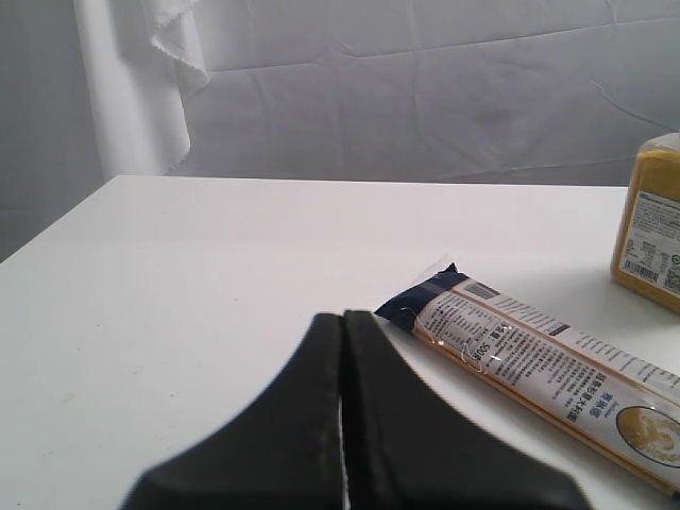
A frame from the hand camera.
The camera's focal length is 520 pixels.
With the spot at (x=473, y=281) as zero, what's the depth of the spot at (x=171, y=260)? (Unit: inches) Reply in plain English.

I'd say 4.2 inches.

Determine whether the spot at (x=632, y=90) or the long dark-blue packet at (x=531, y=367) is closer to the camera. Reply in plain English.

The long dark-blue packet at (x=531, y=367) is the nearer one.

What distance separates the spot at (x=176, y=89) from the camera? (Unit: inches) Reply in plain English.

Somewhere near 35.8 inches.

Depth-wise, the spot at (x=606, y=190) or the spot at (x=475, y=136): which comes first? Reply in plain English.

Closer: the spot at (x=606, y=190)

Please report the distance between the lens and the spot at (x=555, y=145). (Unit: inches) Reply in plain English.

38.7 inches, roughly.

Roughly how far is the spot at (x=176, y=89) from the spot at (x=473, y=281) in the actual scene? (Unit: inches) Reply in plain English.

~27.3 inches

